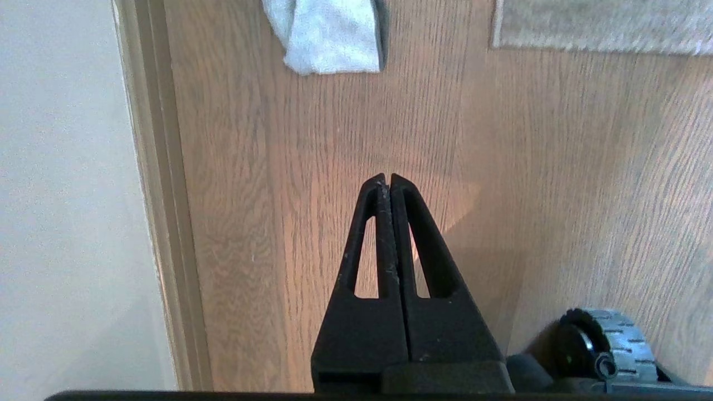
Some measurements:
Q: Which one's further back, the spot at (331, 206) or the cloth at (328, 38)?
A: The spot at (331, 206).
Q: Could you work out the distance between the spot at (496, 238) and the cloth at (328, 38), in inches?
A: 14 inches.
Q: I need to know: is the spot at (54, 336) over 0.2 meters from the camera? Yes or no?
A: Yes.
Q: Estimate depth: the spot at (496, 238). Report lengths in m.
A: 0.53 meters.
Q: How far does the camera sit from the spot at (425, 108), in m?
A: 0.47 meters.
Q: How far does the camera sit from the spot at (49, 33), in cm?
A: 29 centimeters.
